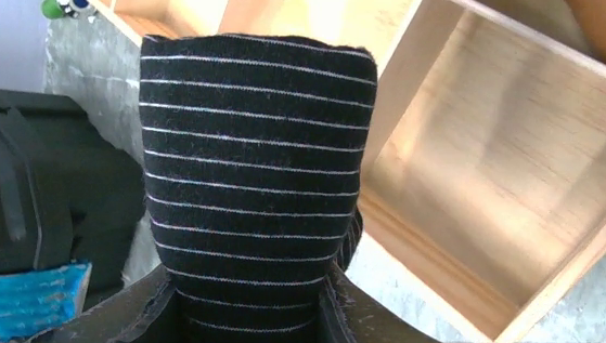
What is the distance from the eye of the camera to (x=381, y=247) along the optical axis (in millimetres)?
230

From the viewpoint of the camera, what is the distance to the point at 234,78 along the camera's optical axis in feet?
0.301

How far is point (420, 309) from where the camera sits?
265mm

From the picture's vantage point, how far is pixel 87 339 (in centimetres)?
6.8

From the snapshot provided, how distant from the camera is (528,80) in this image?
224 mm

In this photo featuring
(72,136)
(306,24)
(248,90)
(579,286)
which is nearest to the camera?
(248,90)

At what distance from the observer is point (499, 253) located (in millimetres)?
237

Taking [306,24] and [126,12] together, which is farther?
[126,12]

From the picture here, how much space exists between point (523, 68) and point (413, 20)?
61 mm

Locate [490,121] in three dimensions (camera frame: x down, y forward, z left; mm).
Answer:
(-24, 235, -91)

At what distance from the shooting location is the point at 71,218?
1.107 ft

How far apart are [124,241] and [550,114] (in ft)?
1.181

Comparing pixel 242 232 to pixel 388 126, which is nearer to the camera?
pixel 242 232

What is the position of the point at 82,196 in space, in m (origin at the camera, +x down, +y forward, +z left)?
(0.020, 0.355, 0.172)

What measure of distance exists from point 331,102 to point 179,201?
38mm

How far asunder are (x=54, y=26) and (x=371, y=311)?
528 millimetres

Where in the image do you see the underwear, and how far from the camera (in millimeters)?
(253, 182), 95 millimeters

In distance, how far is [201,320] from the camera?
0.081 meters
